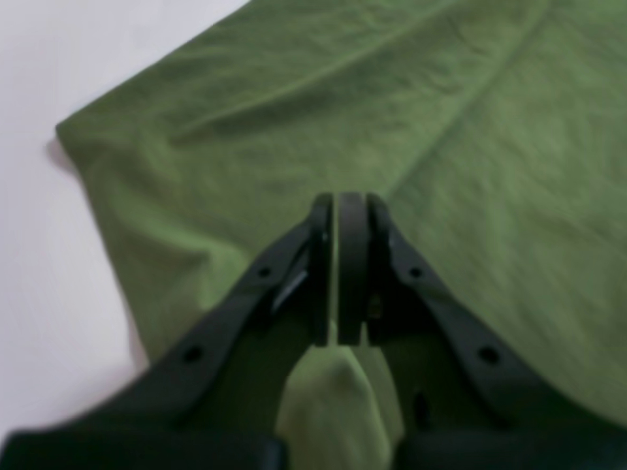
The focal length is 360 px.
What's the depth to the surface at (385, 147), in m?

0.215 meters

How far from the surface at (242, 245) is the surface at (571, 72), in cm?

23.1 centimeters

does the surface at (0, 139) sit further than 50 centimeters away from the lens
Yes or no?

No

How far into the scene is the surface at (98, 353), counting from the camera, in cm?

19.4 centimeters

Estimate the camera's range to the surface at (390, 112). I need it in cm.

22.3 centimeters

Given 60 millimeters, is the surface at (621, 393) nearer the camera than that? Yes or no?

No

